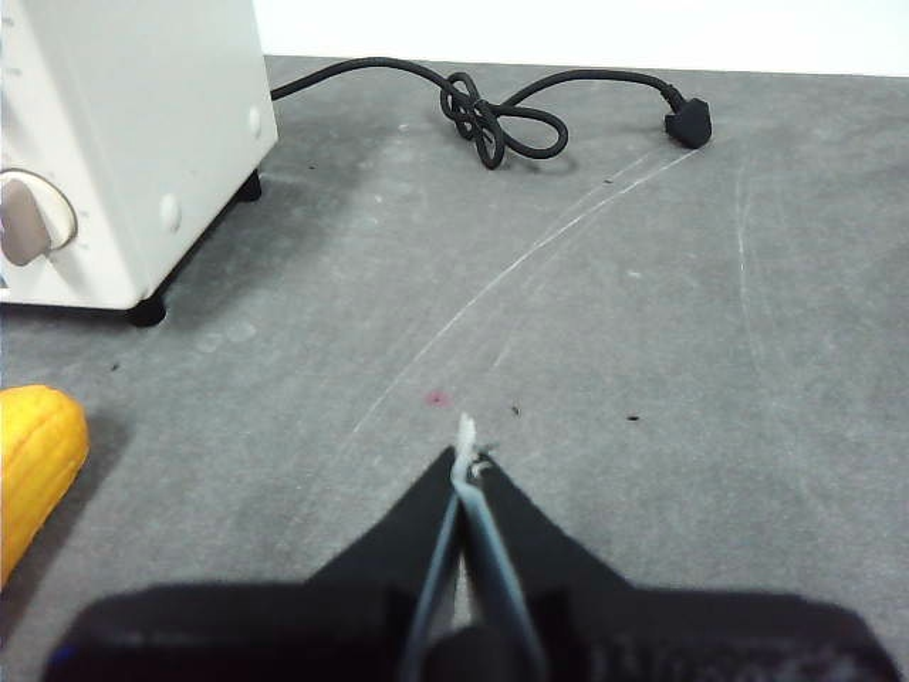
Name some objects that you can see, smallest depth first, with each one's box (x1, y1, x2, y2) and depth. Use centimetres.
- yellow corn cob: [0, 385, 88, 585], 23.6 cm
- white toaster oven: [0, 0, 277, 310], 27.6 cm
- black power cord: [271, 57, 712, 169], 49.0 cm

